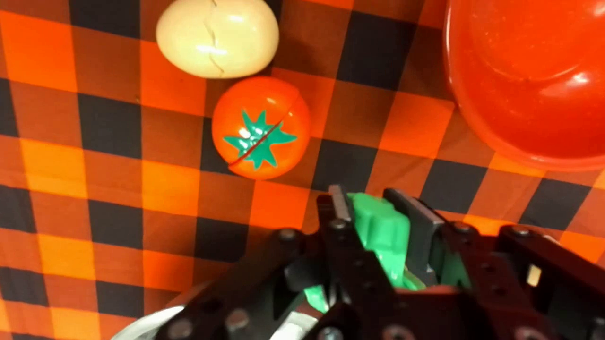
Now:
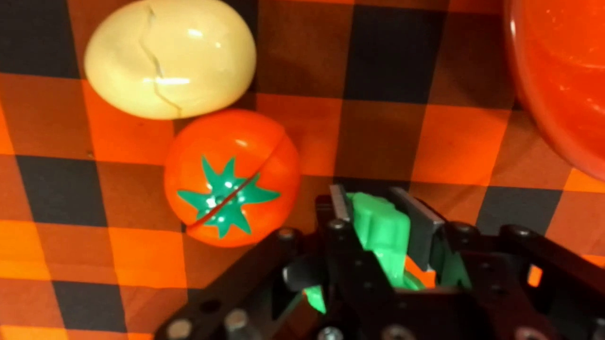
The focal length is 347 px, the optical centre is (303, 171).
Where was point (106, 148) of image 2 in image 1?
[150, 96]
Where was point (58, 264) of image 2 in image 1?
[96, 186]
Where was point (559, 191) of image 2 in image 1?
[485, 168]
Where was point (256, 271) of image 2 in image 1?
on the gripper
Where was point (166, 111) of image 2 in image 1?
[212, 72]
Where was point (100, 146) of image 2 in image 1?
[147, 93]
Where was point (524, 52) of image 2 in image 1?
[453, 60]
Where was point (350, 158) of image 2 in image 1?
[336, 125]
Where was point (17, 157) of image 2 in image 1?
[78, 94]
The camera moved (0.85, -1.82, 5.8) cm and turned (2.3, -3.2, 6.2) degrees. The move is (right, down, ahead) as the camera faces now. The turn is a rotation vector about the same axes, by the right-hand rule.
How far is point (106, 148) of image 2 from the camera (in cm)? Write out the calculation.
Same point in image 1: (150, 96)
Lens distortion: small
With the camera's turn undone = (150, 96) rotated by (-2.3, 3.2, -6.2) degrees = (167, 127)
Shift in x = 167 - 106 = 61 px
Pixels from centre = 167 - 303 = -136 px
Depth = (focal length * move right - pixels from centre * move ahead) / shift = (347 * 0.85 - (-136) * 5.8) / 61 = (294.95 - (-788.8)) / 61 = 1083.75 / 61 = 17.8 cm
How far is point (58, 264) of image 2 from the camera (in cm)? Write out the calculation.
Same point in image 1: (96, 186)
Lens distortion: small
With the camera's turn undone = (96, 186) rotated by (-2.3, 3.2, -6.2) degrees = (124, 220)
Shift in x = 124 - 58 = 66 px
Pixels from centre = 124 - 303 = -179 px
Depth = (focal length * move right - pixels from centre * move ahead) / shift = (347 * 0.85 - (-179) * 5.8) / 66 = (294.95 - (-1038.2)) / 66 = 1333.15 / 66 = 20.2 cm
